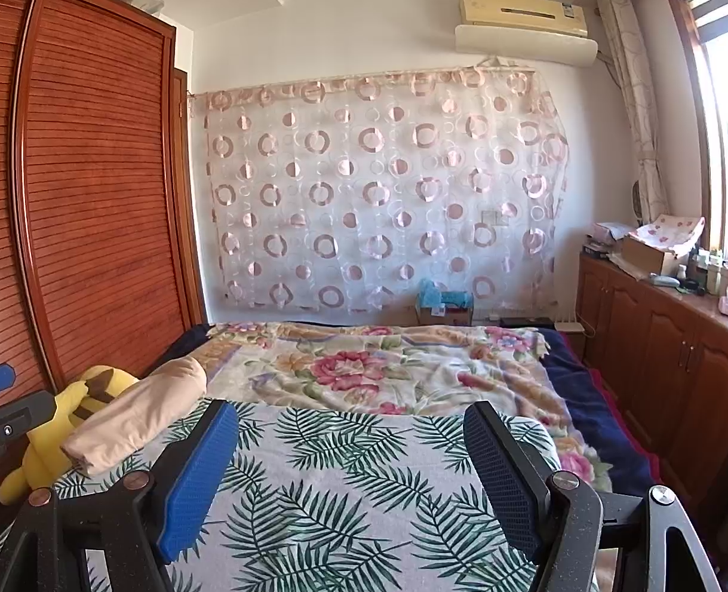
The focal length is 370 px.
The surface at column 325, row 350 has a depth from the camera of 1.33 m.
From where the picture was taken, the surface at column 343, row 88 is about 1.89 m away.
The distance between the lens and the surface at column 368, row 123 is 1.93 m.
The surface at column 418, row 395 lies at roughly 1.03 m from the camera.
